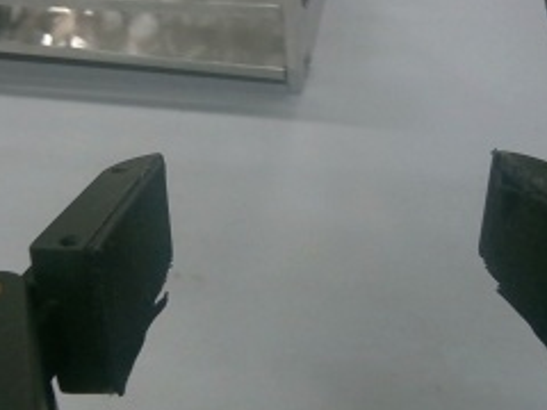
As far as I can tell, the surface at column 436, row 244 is 17cm from the camera.
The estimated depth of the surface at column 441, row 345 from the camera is 15cm.
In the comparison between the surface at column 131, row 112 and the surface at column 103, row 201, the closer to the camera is the surface at column 103, row 201.
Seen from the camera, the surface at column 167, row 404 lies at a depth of 15cm.
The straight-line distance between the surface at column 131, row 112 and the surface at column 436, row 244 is 14cm.
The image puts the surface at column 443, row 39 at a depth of 23cm.
